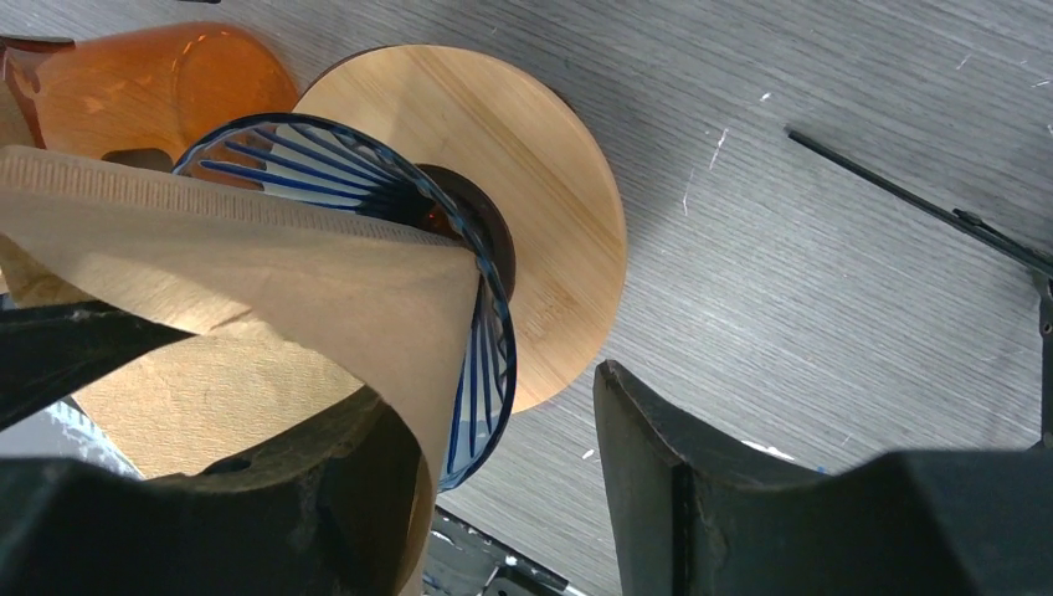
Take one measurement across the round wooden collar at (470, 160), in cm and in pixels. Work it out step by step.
Actual span ≈ 10.2 cm
Opposite edges: (388, 48), (602, 340)
Span in pixels = √((602 - 388)² + (340 - 48)²) = 362 px
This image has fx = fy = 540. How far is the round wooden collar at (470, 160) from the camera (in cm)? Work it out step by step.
Depth = focal length · actual span / span in pixels = 540 · 10.2 / 362 = 15.2 cm
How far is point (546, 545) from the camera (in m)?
0.334
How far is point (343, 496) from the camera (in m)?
0.079
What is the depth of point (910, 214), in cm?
20.8
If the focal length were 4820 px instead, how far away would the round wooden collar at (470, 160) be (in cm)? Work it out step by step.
Depth = focal length · actual span / span in pixels = 4820 · 10.2 / 362 = 135.8 cm
